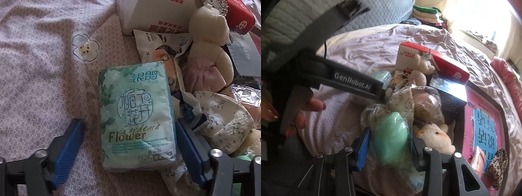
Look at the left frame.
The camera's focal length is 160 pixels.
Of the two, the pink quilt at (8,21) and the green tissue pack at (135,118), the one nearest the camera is the green tissue pack.
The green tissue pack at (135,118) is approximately 5 cm in width.
